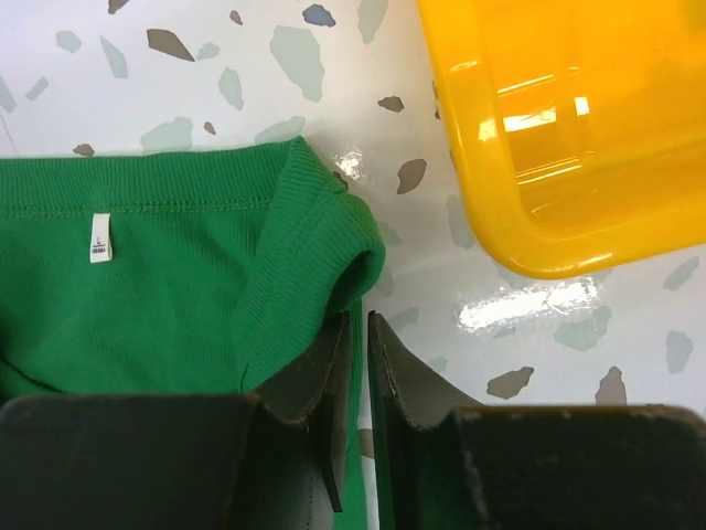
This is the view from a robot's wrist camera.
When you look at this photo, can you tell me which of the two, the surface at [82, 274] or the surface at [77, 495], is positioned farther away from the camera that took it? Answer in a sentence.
The surface at [82, 274] is further away.
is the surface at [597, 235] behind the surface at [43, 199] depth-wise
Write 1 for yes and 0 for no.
0
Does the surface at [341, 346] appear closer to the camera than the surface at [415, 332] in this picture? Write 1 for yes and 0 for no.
1
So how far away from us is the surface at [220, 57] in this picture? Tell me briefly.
Somewhere near 151 millimeters.
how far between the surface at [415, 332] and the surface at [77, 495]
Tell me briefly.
About 147 millimeters apart.
